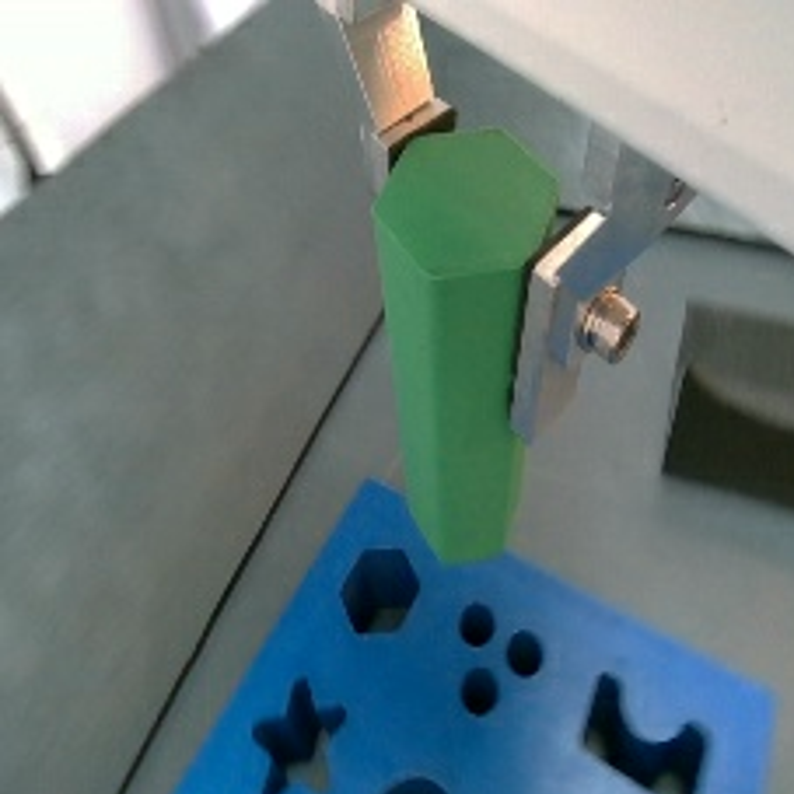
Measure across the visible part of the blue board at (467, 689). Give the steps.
Real span ≈ 24.7 cm
Opposite edges: (243, 689), (760, 689)
Span in pixels = 760 - 243 = 517 px
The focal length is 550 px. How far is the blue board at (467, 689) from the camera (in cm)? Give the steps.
Depth = focal length * real span / span in pixels = 550 * 24.7 / 517 = 26.3 cm
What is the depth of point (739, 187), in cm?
6.6
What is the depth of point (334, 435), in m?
0.43
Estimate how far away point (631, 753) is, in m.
0.26
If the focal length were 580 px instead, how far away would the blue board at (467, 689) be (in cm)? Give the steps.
Depth = focal length * real span / span in pixels = 580 * 24.7 / 517 = 27.7 cm
